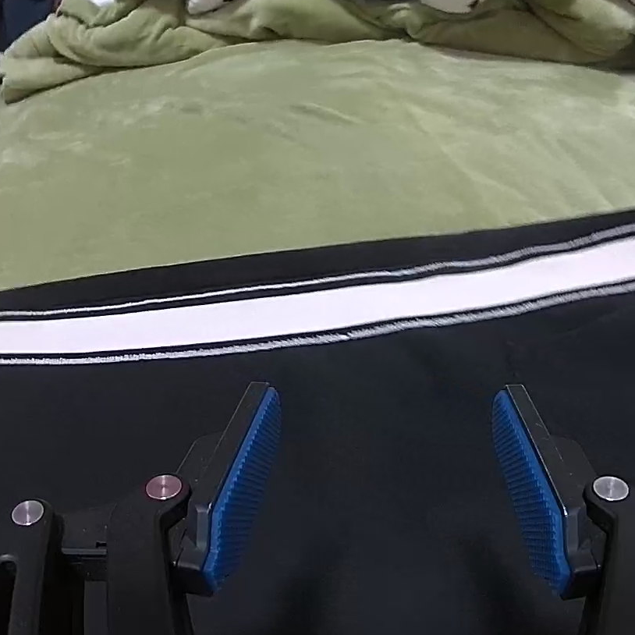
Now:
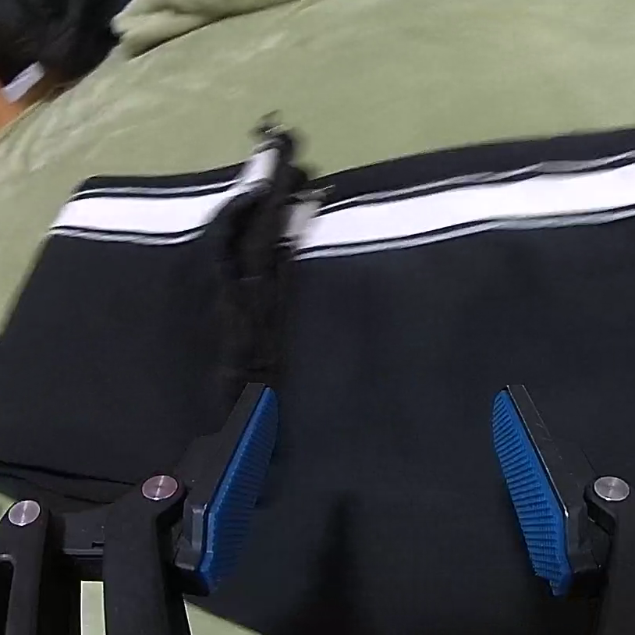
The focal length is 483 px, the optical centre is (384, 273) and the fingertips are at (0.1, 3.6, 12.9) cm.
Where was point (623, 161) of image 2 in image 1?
[527, 255]
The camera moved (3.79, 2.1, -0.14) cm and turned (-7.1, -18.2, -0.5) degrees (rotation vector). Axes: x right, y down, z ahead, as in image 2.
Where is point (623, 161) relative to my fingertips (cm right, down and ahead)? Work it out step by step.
Match in image 1: (527, 255)
Lens distortion: too large to triangulate
Estimated depth ≈ 25.1 cm
Right of the camera ≈ 13.9 cm
Down from the camera ≈ -6.5 cm
Offset = (right, down, depth) - fingertips = (13.9, -6.5, 25.1) - (0.1, 3.6, 12.9) = (13.8, -10.1, 12.2) cm
Between the fingers? no
